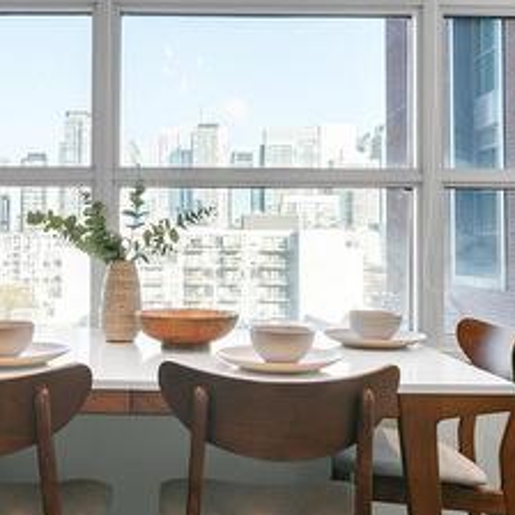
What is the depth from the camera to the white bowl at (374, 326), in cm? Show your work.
Opposite edges: (348, 323), (401, 323)
Real size across the view ≈ 15.1 cm
Size in pixels = 401 - 348 = 53 px
Focal length ≈ 730 px
Depth = focal length · real size / size in pixels = 730 · 15.1 / 53 = 208.0 cm
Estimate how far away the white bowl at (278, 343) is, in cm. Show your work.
Opposite edges: (250, 339), (313, 340)
Real size across the view ≈ 14.6 cm
Size in pixels = √((313 - 250)² + (340 - 339)²) = 63 px
Depth = focal length · real size / size in pixels = 730 · 14.6 / 63 = 169.2 cm
